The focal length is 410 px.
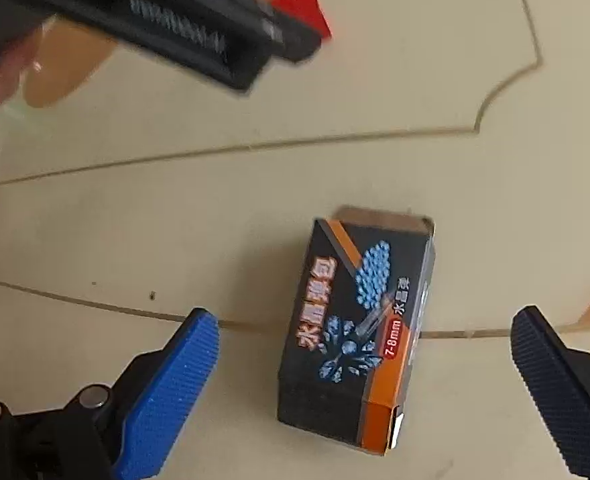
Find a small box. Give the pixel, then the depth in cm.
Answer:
[359,328], 15.7 cm

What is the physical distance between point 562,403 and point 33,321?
344mm

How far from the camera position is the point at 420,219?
18.5 cm

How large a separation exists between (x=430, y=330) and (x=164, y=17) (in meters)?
0.158

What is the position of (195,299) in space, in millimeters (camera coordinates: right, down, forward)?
(-56, 33, 224)

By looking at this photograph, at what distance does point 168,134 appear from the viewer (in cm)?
26.3

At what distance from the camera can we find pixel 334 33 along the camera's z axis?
233 millimetres

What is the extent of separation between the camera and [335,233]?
6.76 inches

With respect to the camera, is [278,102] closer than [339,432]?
No

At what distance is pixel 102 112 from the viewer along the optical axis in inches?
11.94

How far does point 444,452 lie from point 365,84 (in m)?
0.193

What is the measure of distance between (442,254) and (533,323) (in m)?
0.088

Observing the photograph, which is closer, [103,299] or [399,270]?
[399,270]

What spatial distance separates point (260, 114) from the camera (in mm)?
237

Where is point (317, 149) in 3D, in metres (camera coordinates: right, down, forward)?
(0.012, -0.048, 0.216)

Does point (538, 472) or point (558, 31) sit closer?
point (538, 472)

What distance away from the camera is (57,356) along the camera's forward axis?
0.856 feet

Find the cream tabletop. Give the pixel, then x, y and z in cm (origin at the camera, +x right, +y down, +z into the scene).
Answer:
(502, 164), at (9.8, -3.5, 17.6)

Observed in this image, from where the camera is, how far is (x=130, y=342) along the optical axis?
23.5cm
